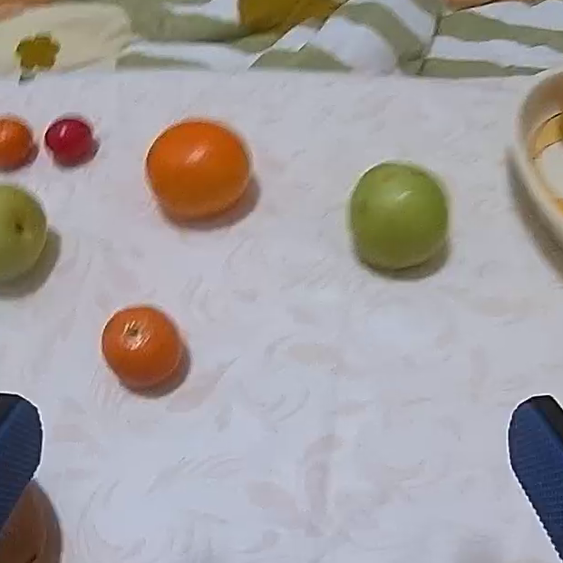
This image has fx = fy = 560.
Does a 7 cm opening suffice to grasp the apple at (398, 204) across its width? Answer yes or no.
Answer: yes
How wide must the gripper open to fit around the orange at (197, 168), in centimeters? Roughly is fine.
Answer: approx. 6 cm
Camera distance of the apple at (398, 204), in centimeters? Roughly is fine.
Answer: approx. 26 cm
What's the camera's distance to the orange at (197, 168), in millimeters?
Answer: approx. 287 mm
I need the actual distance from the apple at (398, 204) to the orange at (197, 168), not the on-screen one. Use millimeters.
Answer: approx. 105 mm
